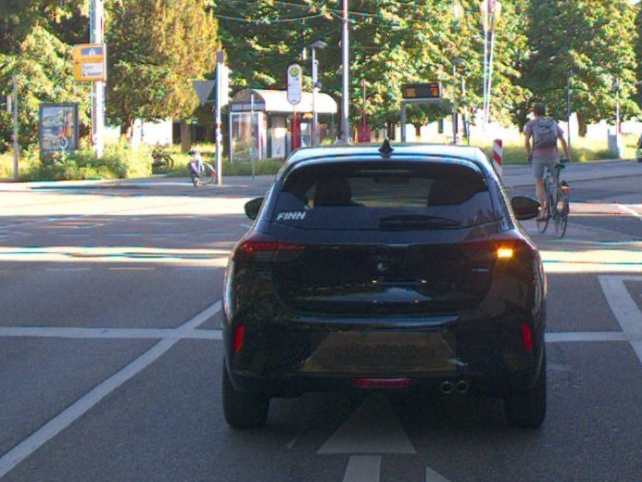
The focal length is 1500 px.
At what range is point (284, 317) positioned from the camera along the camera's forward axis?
289 inches

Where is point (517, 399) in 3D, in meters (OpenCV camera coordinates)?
(1.00, 0.76, 7.60)

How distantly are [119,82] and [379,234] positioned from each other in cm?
5484

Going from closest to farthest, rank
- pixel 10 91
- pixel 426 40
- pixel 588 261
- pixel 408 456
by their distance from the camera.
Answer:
pixel 408 456 → pixel 588 261 → pixel 10 91 → pixel 426 40

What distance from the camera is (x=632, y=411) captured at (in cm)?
824

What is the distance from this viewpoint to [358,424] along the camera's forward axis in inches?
302

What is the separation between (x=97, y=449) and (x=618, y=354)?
14.0 ft

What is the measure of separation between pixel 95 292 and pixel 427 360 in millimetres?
8027

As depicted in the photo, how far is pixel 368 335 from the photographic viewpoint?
7.22m

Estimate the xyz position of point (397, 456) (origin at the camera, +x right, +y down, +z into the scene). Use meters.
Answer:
(0.37, 0.97, 7.17)

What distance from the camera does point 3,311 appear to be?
42.8 feet

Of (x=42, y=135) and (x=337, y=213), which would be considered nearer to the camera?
(x=337, y=213)

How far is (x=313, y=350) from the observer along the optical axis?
7.25 meters

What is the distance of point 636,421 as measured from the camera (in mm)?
7985

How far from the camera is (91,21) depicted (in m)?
59.8

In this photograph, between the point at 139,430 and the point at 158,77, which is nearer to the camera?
the point at 139,430

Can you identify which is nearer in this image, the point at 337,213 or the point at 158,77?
the point at 337,213

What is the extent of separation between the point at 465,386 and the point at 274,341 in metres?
0.97

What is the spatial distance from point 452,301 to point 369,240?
1.63 feet

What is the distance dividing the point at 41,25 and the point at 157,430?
2042 inches

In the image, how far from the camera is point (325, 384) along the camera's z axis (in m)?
7.22

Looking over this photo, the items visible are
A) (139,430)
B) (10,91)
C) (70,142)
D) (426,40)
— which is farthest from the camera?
(426,40)

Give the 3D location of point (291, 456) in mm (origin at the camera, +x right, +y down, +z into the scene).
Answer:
(-136, 989, 7371)
